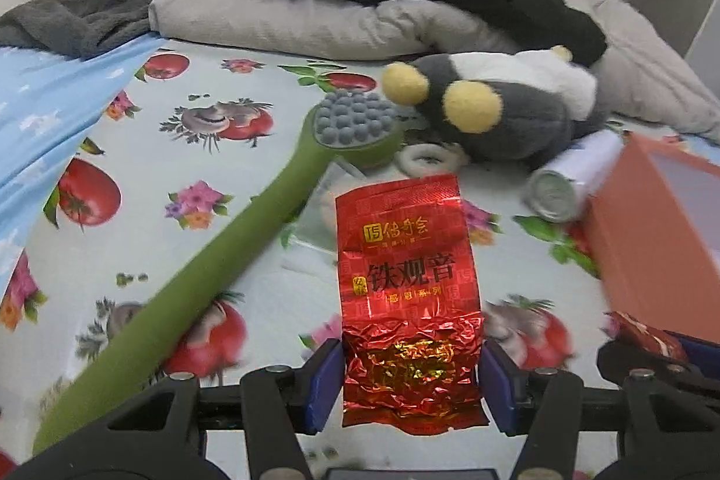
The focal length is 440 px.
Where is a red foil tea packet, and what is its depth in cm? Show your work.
Location: (408, 288)
Edge pixels: (403, 180), (416, 434)
Span in the image = sqrt((416 - 403)^2 + (434 - 180)^2) = 254 px
True span ≈ 9.9 cm
Depth = focal length * true span / span in the image = 440 * 9.9 / 254 = 17.1 cm
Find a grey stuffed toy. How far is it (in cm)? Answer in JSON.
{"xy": [506, 107], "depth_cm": 39.2}
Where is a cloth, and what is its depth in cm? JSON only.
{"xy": [208, 7], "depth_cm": 53.3}
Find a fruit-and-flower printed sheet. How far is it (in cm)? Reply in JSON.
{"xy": [71, 220], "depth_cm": 26.6}
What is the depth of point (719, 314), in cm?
24.6
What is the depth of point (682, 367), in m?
0.14
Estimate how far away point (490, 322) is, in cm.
33.7
